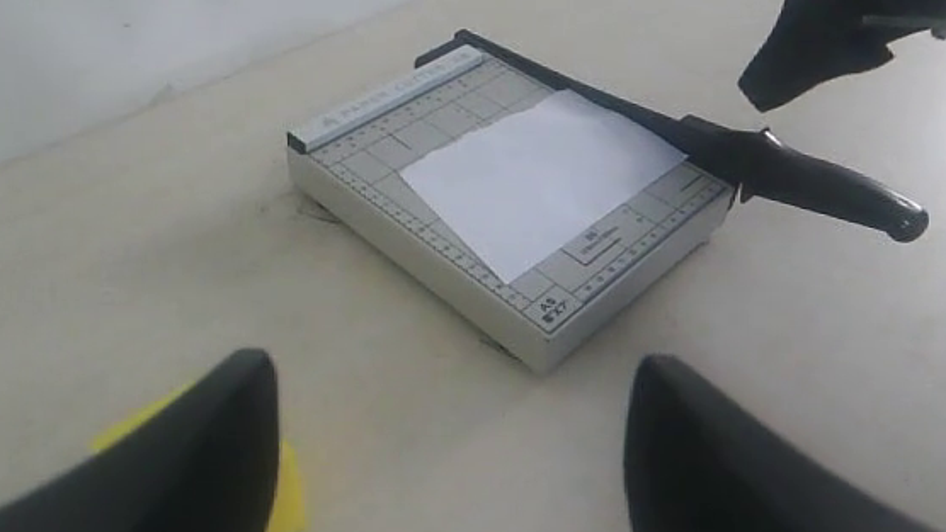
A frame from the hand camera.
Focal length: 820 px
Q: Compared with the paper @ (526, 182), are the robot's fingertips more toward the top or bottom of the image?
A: bottom
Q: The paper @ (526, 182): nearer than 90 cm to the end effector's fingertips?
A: yes
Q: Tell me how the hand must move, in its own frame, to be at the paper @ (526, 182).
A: 4.9 cm to the right; 8.5 cm down; 37.9 cm forward
